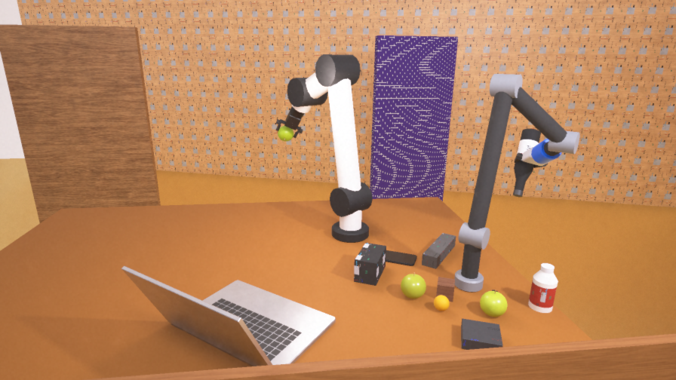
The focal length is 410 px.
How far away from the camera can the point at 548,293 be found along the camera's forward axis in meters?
1.047

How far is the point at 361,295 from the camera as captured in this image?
1.131 metres

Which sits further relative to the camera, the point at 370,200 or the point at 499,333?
the point at 370,200

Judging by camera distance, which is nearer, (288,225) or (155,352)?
(155,352)

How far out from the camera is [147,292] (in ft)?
2.939

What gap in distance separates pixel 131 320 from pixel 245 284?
0.292m

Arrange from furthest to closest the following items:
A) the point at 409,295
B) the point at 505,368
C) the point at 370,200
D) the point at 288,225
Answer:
the point at 288,225 > the point at 370,200 > the point at 409,295 > the point at 505,368

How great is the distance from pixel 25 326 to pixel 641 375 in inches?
50.50

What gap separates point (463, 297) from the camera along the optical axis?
113.0 centimetres

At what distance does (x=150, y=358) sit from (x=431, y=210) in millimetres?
1218

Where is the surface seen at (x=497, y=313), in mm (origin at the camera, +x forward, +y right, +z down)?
(1021, 395, 305)

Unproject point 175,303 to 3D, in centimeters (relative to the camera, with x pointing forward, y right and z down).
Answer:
(83.8, -33.0, 23.1)

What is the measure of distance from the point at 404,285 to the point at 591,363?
509 mm

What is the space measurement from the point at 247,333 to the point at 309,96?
3.150ft

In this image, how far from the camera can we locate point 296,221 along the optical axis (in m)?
1.635

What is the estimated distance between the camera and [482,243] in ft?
3.626

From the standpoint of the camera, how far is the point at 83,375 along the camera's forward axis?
842mm

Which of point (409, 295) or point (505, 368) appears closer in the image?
point (505, 368)

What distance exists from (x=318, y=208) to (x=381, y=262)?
0.610 m

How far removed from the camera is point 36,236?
1475mm

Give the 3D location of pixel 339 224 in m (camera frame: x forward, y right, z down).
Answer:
(1.521, 0.004, 0.127)

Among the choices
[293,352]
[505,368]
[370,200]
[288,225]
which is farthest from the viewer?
[288,225]

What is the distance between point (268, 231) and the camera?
5.035 feet
